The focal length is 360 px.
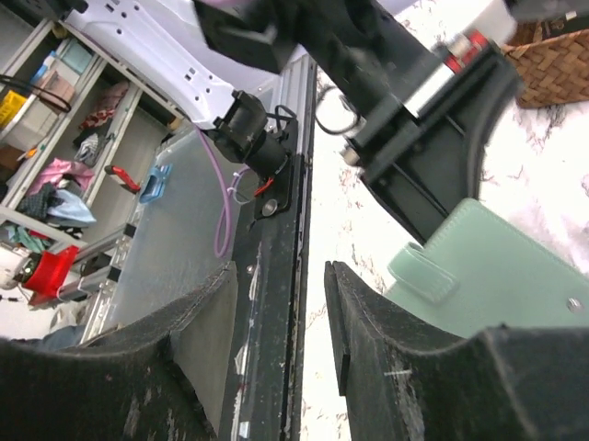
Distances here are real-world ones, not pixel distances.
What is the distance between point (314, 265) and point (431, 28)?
40.0 cm

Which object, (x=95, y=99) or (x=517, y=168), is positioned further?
(x=95, y=99)

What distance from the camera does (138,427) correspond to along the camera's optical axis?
0.211 ft

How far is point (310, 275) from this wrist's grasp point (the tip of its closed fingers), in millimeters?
310

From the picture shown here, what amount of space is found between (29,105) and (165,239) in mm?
1834

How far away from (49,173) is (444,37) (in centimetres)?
216.7

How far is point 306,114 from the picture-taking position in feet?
2.111

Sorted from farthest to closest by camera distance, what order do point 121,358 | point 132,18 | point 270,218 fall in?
1. point 270,218
2. point 132,18
3. point 121,358

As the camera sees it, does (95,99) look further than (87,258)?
Yes

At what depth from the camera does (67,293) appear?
2.984ft

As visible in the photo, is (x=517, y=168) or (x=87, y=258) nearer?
(x=517, y=168)

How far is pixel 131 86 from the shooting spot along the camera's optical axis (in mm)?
2773

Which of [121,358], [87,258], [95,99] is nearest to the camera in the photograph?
[121,358]

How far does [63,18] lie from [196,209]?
0.408 m

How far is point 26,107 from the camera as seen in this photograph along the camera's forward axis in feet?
6.392

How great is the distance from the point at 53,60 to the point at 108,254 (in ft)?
6.574

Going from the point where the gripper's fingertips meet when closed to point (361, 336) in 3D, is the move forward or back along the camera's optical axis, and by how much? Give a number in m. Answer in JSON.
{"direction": "back", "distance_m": 0.067}

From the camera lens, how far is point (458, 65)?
0.598 ft

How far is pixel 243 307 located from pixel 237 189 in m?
0.244

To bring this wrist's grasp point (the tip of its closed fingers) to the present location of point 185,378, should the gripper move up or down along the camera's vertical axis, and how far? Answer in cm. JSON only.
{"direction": "down", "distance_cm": 1.7}

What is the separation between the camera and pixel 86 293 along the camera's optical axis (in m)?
0.878

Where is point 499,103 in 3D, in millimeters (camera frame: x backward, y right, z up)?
(-194, 109, 65)

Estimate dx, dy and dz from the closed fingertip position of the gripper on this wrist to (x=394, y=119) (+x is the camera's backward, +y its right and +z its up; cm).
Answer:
(-6.2, 6.3, 8.0)

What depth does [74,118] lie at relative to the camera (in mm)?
2349

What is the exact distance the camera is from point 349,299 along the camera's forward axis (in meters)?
0.100

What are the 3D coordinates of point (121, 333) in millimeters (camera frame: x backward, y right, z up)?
(-80, -39, -24)

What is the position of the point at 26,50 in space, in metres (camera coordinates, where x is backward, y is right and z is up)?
(-2.101, -1.598, 1.016)
